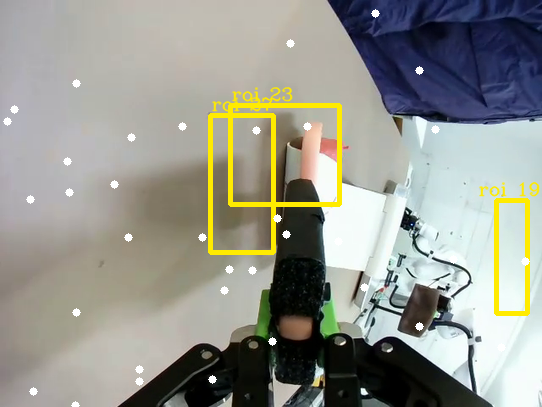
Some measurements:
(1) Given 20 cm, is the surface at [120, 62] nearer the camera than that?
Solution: yes
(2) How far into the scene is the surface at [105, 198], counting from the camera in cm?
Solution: Estimated at 12.5 cm.
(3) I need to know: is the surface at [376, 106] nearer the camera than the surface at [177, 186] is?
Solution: no
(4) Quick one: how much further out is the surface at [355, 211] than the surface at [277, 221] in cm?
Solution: My estimate is 8.6 cm.
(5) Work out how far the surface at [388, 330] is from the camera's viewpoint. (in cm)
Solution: I'd estimate 343.9 cm.
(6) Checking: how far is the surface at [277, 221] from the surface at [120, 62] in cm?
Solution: Somewhere around 19.3 cm.
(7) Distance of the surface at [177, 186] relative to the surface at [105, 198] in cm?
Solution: About 4.4 cm.
